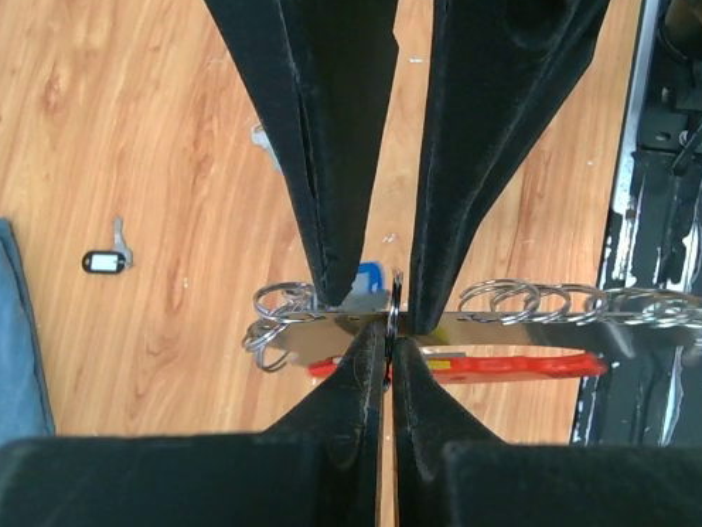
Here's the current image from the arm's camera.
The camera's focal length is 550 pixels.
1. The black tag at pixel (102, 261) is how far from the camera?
54 centimeters
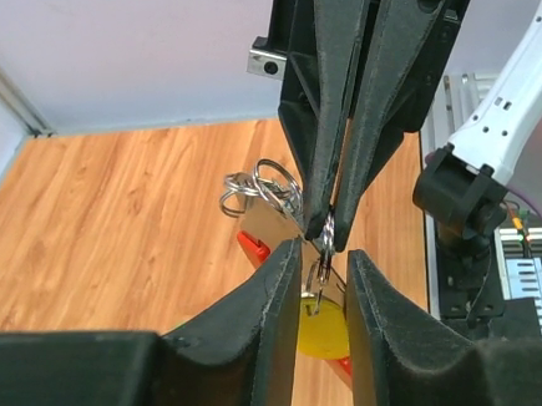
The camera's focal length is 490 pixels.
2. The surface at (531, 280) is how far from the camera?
53 centimeters
